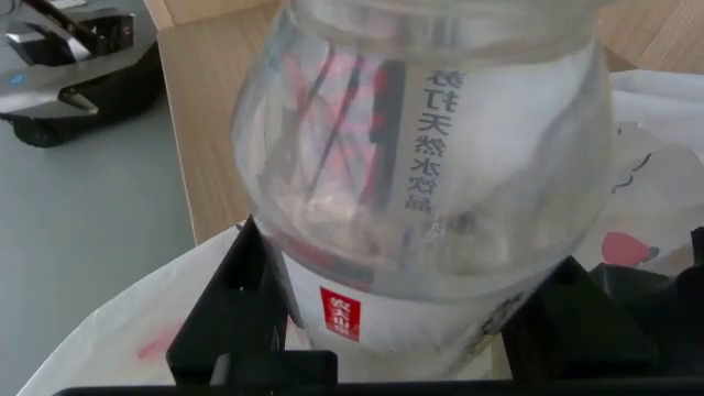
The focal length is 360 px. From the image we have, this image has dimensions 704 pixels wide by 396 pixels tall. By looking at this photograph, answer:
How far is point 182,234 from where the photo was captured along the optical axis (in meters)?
0.950

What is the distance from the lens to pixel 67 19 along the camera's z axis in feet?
3.906

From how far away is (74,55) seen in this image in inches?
47.51
